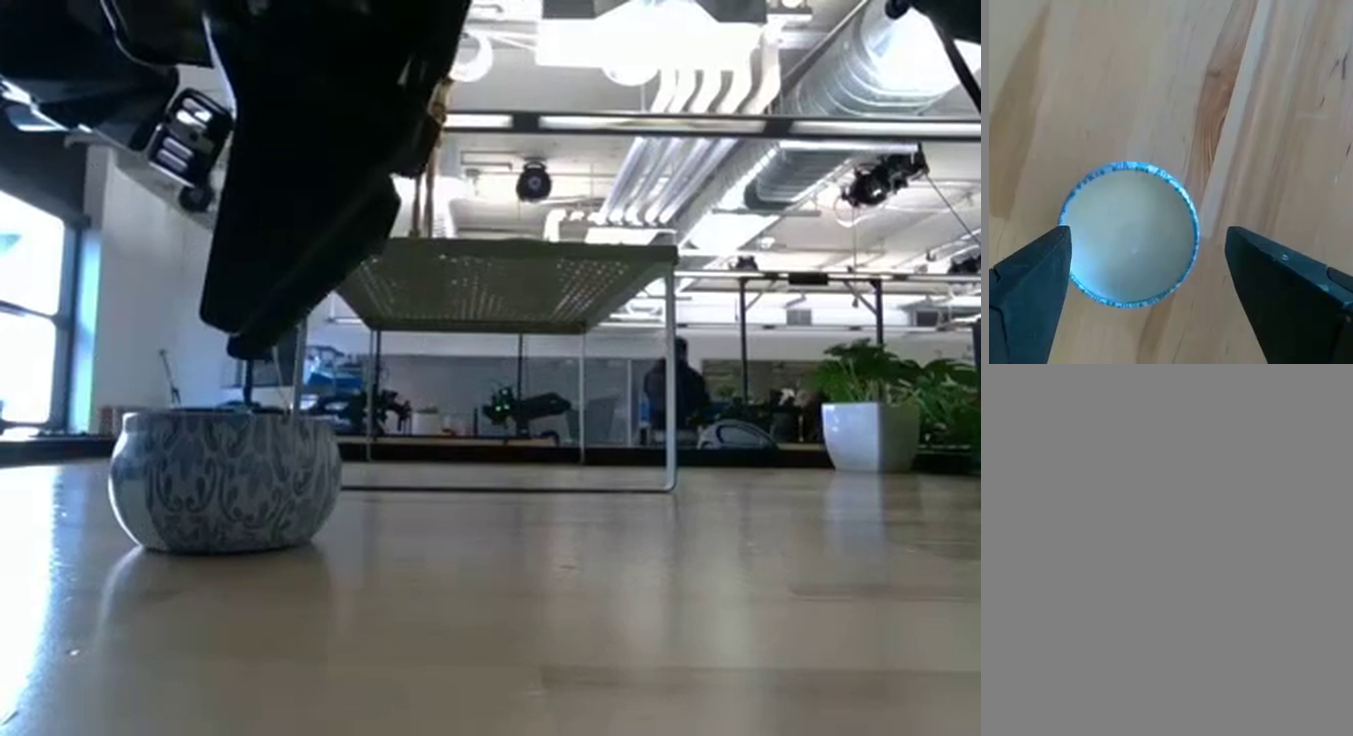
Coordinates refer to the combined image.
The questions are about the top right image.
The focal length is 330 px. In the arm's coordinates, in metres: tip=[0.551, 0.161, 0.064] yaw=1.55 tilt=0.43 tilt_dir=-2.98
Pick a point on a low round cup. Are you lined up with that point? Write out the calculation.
Low round cup: at (1130, 233)
Going straight down, the gripper lands at: (1155, 231)
Offset right in the picture ~ -0.010 m
Offset up in the picture ~ -0.001 m
Picture right, in the arm's axes = (cos(yaw), sin(yaw)) = (cos(1.55), sin(1.55)) = (0.021, 1.000)
Picture up, in the arm's axes = (-sin(yaw), cos(yaw)) = (-1.000, 0.021)
Move = offset right * picture right + offset up * picture up = -0.010 * (0.021, 1.000) + (-0.001) * (-1.000, 0.021) = (0.001, -0.010) m
New position = tip + move = (0.551, 0.161) + (0.001, -0.010) = (0.552, 0.151) m
Length of the move = sqrt(0.001**2 + (-0.010)**2) = 0.010 m
Lined up (within 0.02 m)? 0.010 < 0.02, so yes
